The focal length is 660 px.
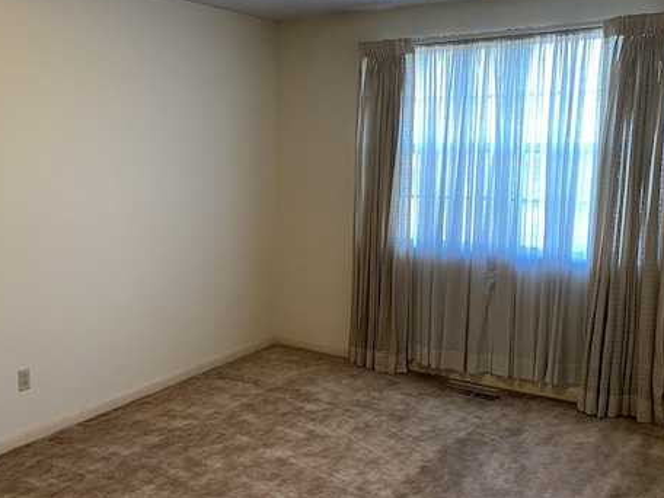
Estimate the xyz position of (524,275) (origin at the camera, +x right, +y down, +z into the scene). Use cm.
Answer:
(119, 17, 419)

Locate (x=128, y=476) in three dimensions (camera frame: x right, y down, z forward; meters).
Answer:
(-0.96, 1.07, 3.04)

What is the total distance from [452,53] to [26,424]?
334 centimetres

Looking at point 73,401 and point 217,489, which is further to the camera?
point 73,401

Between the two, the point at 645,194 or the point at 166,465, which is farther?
the point at 645,194

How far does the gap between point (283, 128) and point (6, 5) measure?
228 centimetres

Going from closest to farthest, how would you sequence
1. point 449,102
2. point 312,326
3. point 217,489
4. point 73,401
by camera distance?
1. point 217,489
2. point 73,401
3. point 449,102
4. point 312,326

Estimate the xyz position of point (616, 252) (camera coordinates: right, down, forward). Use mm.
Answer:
(1593, 22, 3844)

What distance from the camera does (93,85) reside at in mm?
3595

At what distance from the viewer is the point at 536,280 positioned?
4159 millimetres

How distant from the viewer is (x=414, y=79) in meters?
4.41

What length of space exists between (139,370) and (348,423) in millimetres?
1356

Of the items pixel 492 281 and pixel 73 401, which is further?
pixel 492 281

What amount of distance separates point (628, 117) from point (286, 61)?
2.41m

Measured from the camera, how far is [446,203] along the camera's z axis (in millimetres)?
4380

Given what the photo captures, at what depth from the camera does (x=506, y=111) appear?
4137 mm

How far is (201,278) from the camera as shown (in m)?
4.49

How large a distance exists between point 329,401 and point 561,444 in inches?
52.2

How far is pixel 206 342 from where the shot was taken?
4582 millimetres

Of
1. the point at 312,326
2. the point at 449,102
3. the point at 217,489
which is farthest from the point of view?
the point at 312,326

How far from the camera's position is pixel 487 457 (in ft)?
11.1

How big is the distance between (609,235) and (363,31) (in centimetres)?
211

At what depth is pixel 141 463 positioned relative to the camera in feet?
10.4
